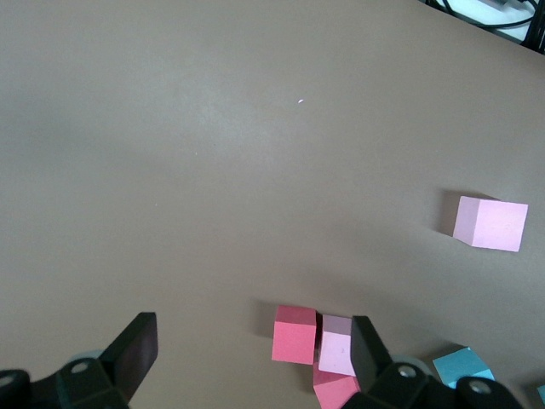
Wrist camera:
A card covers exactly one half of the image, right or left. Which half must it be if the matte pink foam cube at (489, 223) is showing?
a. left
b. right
a
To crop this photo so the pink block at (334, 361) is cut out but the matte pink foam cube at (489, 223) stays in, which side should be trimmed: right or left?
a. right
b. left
b
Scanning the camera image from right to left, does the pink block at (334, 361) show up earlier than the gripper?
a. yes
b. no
a
